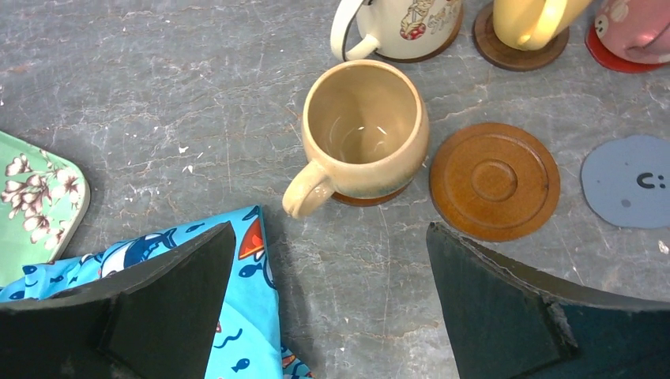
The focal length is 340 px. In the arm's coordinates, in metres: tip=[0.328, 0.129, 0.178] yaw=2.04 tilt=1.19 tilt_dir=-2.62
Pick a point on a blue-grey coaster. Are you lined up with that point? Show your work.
Blue-grey coaster: pixel (626, 165)
Where the gripper would land if lowered vertically: (359, 263)
Error right in the image ≈ 0.235 m
Error up in the image ≈ 0.079 m
Image right, in the arm's axes = (cos(yaw), sin(yaw)) = (cos(2.04), sin(2.04)) = (-0.452, 0.892)
Image up, in the arm's axes = (-sin(yaw), cos(yaw)) = (-0.892, -0.452)
Move = error right · image right + error up · image up = 0.235 · (-0.452, 0.892) + 0.079 · (-0.892, -0.452) = (-0.177, 0.174) m
Goal = tip + move = (0.328, 0.129) + (-0.177, 0.174) = (0.151, 0.303) m
Distance to move = √((-0.177)² + 0.174²) = 0.248 m
Lined up (within 0.02 m)? 0.248 ≥ 0.02, so no
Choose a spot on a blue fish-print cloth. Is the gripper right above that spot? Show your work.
Blue fish-print cloth: pixel (250, 354)
Where the gripper would land if lowered vertically: (359, 263)
Error right in the image ≈ -0.081 m
Error up in the image ≈ -0.071 m
Image right, in the arm's axes = (cos(yaw), sin(yaw)) = (cos(2.04), sin(2.04)) = (-0.452, 0.892)
Image up, in the arm's axes = (-sin(yaw), cos(yaw)) = (-0.892, -0.452)
Move = error right · image right + error up · image up = -0.081 · (-0.452, 0.892) + (-0.071) · (-0.892, -0.452) = (0.100, -0.040) m
Goal = tip + move = (0.328, 0.129) + (0.100, -0.040) = (0.428, 0.089) m
Distance to move = √(0.100² + (-0.040)²) = 0.108 m
Lined up (within 0.02 m)? 0.108 ≥ 0.02, so no
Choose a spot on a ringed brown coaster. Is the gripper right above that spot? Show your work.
Ringed brown coaster: pixel (494, 169)
Where the gripper would land if lowered vertically: (359, 263)
Error right in the image ≈ 0.124 m
Error up in the image ≈ 0.081 m
Image right, in the arm's axes = (cos(yaw), sin(yaw)) = (cos(2.04), sin(2.04)) = (-0.452, 0.892)
Image up, in the arm's axes = (-sin(yaw), cos(yaw)) = (-0.892, -0.452)
Move = error right · image right + error up · image up = 0.124 · (-0.452, 0.892) + 0.081 · (-0.892, -0.452) = (-0.128, 0.074) m
Goal = tip + move = (0.328, 0.129) + (-0.128, 0.074) = (0.200, 0.203) m
Distance to move = √((-0.128)² + 0.074²) = 0.148 m
Lined up (within 0.02 m)? 0.148 ≥ 0.02, so no
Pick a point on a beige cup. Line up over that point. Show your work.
Beige cup: pixel (366, 128)
Where the gripper would land if lowered vertically: (359, 263)
Error right in the image ≈ 0.011 m
Error up in the image ≈ 0.125 m
Image right, in the arm's axes = (cos(yaw), sin(yaw)) = (cos(2.04), sin(2.04)) = (-0.452, 0.892)
Image up, in the arm's axes = (-sin(yaw), cos(yaw)) = (-0.892, -0.452)
Move = error right · image right + error up · image up = 0.011 · (-0.452, 0.892) + 0.125 · (-0.892, -0.452) = (-0.116, -0.047) m
Goal = tip + move = (0.328, 0.129) + (-0.116, -0.047) = (0.212, 0.082) m
Distance to move = √((-0.116)² + (-0.047)²) = 0.125 m
Lined up before moving (within 0.02 m)? 0.125 ≥ 0.02, so no
